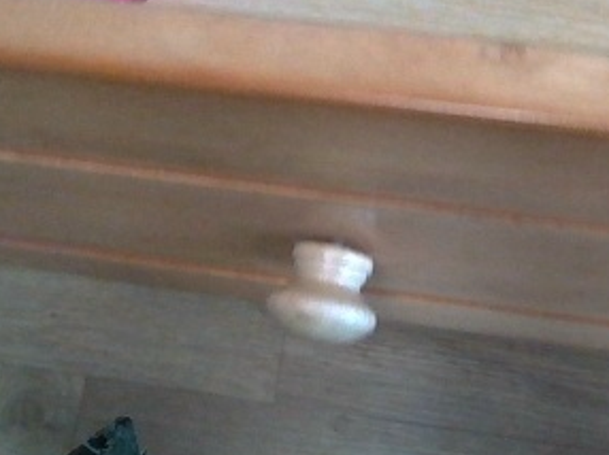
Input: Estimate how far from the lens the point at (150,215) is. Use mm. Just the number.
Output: 201
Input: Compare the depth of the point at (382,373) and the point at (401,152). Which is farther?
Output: point at (382,373)
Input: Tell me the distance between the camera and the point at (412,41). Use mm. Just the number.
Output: 129
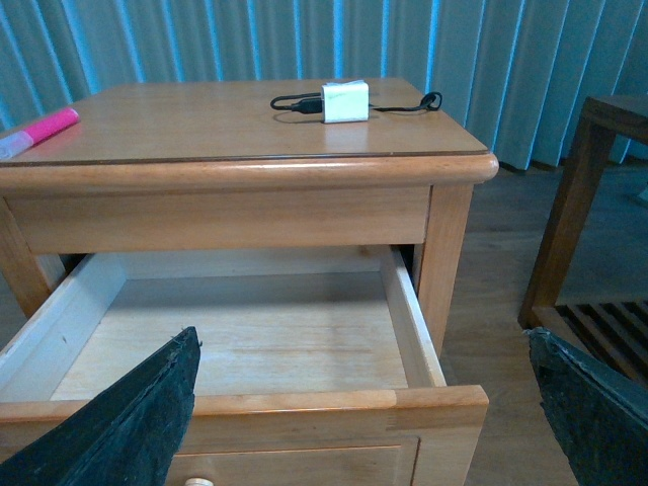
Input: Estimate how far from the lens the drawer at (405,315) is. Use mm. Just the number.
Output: 377
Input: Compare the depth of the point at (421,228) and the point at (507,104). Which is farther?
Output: point at (507,104)
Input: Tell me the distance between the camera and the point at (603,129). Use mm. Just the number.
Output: 635
